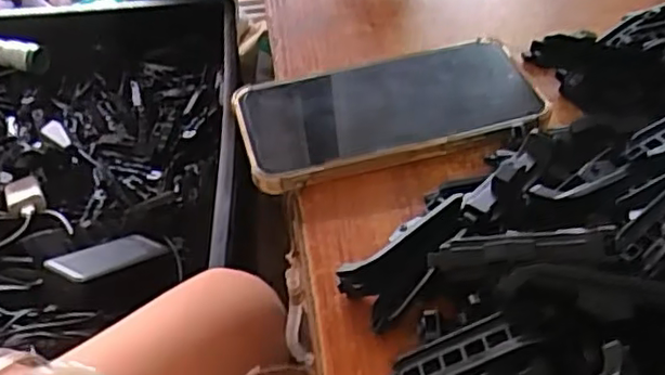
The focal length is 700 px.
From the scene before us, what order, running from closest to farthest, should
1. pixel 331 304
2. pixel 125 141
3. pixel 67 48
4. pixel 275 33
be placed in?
pixel 331 304 < pixel 275 33 < pixel 125 141 < pixel 67 48

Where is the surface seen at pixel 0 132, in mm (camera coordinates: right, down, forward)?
(-446, -74, 940)

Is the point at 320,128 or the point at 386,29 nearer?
the point at 320,128

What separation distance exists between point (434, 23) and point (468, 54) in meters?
0.067

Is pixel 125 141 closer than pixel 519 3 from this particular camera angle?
No

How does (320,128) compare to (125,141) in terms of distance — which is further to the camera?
(125,141)

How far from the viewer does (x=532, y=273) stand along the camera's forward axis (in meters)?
0.274

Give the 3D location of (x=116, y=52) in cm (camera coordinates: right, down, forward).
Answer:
(-32.4, -20.2, 105.0)

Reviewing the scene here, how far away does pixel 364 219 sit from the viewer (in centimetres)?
35.5

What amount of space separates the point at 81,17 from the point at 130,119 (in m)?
0.194

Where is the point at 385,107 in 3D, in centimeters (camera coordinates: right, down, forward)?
(3.0, -4.5, 39.8)

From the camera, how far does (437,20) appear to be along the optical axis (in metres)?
0.488

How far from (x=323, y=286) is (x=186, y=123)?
2.093 ft

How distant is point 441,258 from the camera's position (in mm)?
297

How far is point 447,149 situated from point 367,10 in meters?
0.161

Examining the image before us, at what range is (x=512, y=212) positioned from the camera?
0.311 metres

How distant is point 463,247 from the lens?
295 millimetres

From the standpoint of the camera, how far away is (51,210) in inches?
32.21

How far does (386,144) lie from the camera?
1.237 ft

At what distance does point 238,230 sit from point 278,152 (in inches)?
18.82

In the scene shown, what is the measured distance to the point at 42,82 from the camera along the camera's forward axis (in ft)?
3.286

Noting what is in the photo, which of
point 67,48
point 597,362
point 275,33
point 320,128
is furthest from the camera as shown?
point 67,48
